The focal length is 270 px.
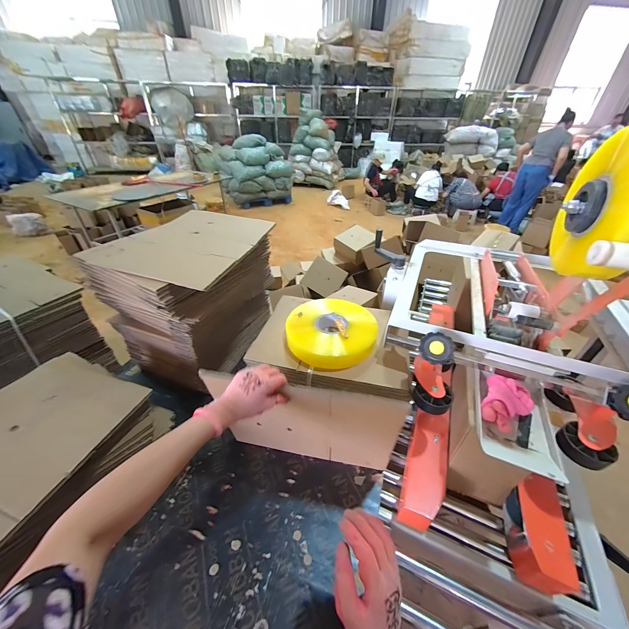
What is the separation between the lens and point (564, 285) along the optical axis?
0.554 metres

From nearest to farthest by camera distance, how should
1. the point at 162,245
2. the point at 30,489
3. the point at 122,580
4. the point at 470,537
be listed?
1. the point at 30,489
2. the point at 122,580
3. the point at 470,537
4. the point at 162,245

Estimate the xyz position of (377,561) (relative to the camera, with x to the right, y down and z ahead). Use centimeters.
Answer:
(7.6, 29.8, 32.0)

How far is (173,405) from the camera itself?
820 millimetres

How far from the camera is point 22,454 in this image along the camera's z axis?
1.657 feet

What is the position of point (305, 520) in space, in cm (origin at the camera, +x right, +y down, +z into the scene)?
(-2.1, 46.9, 60.2)

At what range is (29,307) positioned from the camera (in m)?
0.883

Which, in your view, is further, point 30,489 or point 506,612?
point 506,612

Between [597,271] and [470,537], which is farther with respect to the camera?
[470,537]

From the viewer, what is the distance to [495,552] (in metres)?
0.588

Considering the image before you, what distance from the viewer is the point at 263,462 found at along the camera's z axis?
0.701 meters

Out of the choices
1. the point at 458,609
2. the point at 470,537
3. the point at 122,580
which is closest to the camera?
the point at 122,580

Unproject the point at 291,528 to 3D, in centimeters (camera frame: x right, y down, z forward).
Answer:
(-5.1, 47.7, 59.1)

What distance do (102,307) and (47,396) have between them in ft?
1.958

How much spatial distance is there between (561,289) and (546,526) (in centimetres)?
48.8

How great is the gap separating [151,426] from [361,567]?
0.546 metres

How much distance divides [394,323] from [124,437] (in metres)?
0.666

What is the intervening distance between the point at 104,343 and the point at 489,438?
4.582 ft

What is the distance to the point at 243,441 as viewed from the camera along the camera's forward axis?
28.87 inches

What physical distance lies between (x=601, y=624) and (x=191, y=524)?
84.3 centimetres

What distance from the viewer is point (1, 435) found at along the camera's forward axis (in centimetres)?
52.7

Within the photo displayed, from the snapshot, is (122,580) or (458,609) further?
(458,609)

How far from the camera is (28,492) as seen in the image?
1.502 ft
